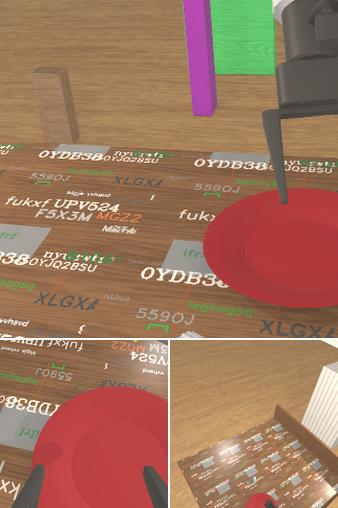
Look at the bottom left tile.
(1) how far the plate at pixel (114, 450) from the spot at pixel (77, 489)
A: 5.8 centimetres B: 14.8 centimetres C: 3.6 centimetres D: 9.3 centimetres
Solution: A
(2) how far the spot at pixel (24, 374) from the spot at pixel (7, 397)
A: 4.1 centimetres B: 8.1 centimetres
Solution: A
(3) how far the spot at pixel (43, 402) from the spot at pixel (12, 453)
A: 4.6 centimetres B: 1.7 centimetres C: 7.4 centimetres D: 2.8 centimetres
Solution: C
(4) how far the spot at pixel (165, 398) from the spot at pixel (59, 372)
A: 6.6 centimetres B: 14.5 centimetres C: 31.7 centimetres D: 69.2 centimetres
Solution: B
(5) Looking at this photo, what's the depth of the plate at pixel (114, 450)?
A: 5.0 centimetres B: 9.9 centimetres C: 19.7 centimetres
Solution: C
